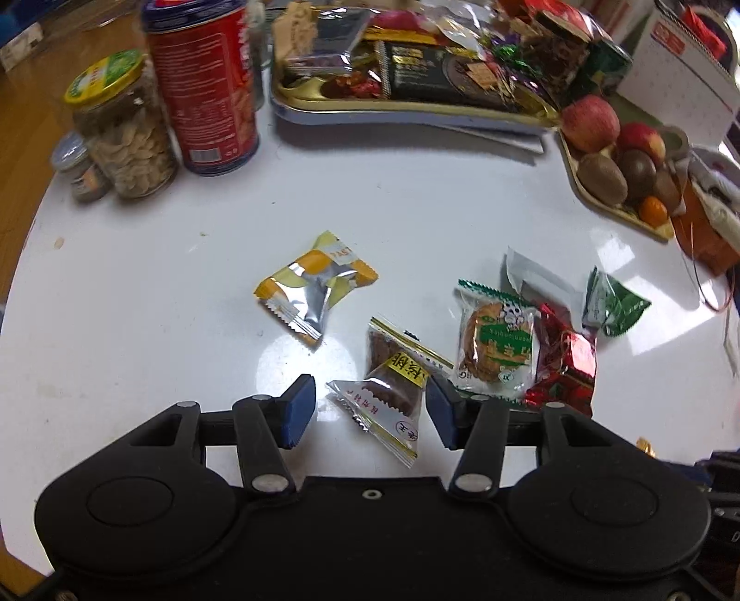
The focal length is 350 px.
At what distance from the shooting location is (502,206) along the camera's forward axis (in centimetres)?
29.3

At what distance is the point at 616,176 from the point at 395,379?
318mm

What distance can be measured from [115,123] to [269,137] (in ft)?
0.482

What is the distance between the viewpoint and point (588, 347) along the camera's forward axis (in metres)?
0.213

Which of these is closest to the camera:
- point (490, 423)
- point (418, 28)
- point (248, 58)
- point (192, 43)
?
point (490, 423)

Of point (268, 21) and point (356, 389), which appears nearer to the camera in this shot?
point (356, 389)

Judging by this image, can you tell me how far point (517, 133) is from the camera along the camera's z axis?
30.8 centimetres

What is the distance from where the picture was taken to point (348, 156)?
286 mm

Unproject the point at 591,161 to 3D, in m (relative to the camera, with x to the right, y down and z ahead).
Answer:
(0.230, -0.148, 0.290)

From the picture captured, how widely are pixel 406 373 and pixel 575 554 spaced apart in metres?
0.150

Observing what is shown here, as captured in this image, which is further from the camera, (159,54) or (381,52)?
(381,52)

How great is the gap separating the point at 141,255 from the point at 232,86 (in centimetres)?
14.5

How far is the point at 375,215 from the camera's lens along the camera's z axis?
0.267 meters

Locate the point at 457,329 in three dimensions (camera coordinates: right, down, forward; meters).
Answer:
(0.060, 0.020, 0.241)

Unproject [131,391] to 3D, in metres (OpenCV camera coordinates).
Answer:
(-0.166, 0.062, 0.188)

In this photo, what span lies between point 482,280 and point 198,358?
0.215 metres

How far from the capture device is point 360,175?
280mm

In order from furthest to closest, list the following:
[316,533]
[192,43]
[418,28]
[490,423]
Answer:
[418,28]
[192,43]
[490,423]
[316,533]

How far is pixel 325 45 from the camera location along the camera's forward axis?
0.239m

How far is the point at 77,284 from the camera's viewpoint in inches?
8.09

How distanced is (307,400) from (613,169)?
0.365 metres

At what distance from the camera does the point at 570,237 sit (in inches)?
11.60

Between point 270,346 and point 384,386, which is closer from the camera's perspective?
point 384,386
